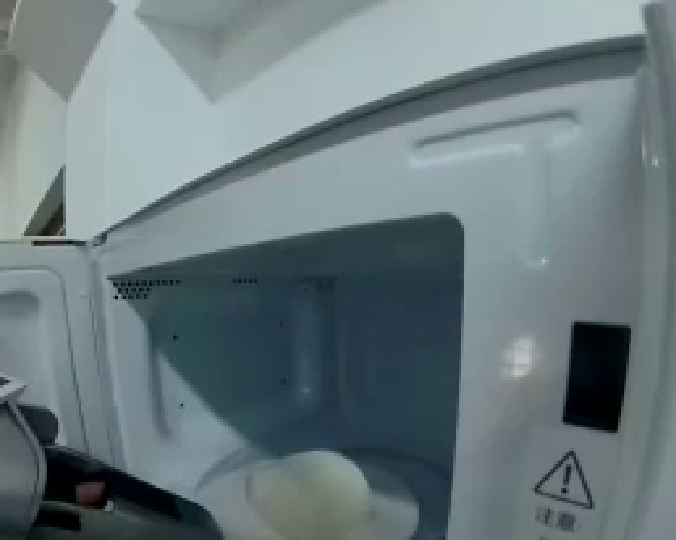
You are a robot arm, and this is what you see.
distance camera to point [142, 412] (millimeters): 288
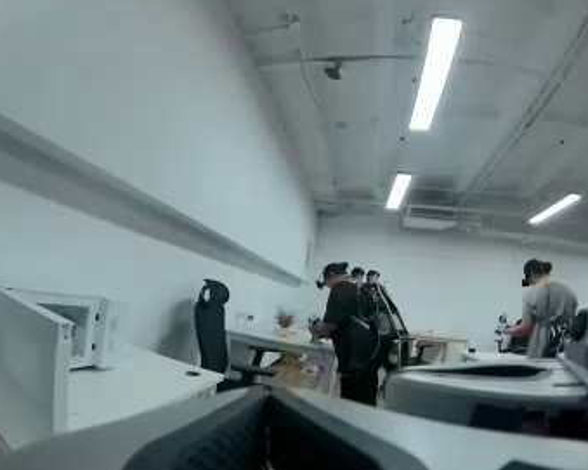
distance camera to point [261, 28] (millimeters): 1748
